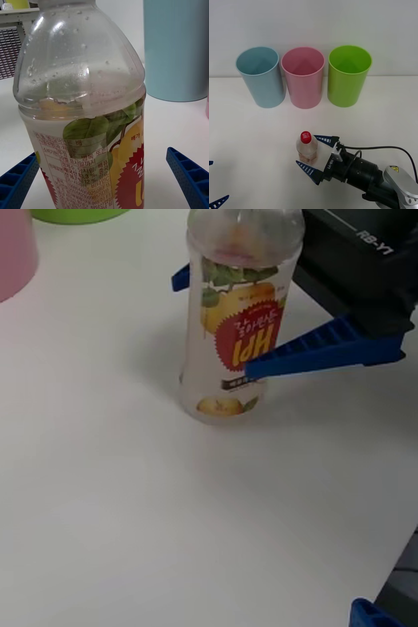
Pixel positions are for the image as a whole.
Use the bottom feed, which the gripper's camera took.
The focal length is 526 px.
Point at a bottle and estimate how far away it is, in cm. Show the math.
Location: (238, 295)
Edges: (190, 257), (295, 261)
Apparent span = √((295 − 190)² + (261 − 257)²) = 105 px
Actual span ≈ 5.9 cm
Distance = focal length × actual span ÷ apparent span = 526 × 5.9 ÷ 105 = 29.6 cm
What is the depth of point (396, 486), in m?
0.357
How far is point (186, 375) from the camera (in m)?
0.382
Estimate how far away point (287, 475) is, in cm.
36.9
